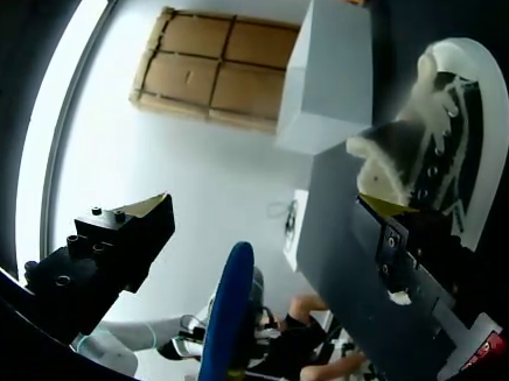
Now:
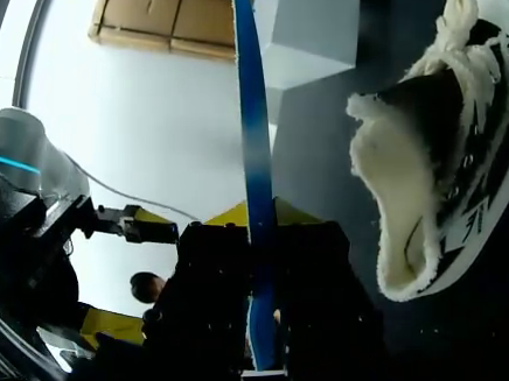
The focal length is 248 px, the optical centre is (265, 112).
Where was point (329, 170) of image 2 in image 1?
[353, 218]
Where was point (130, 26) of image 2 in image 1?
[169, 94]
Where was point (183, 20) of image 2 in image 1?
[220, 91]
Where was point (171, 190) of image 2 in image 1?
[203, 252]
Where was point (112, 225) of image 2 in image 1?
moved
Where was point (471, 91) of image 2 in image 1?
[429, 125]
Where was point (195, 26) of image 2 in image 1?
[231, 97]
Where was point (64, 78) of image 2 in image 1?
[104, 137]
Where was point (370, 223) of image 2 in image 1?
hidden
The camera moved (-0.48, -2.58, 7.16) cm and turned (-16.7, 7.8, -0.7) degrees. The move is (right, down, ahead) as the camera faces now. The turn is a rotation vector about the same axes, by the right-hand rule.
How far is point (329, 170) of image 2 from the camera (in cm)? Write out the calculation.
Same point in image 1: (353, 218)
Lens distortion: too large to triangulate
Depth by eye ~ 38.8 cm
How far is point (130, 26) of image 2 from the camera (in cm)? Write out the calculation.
Same point in image 1: (169, 94)
Lens distortion: too large to triangulate
Depth by eye ~ 127.2 cm
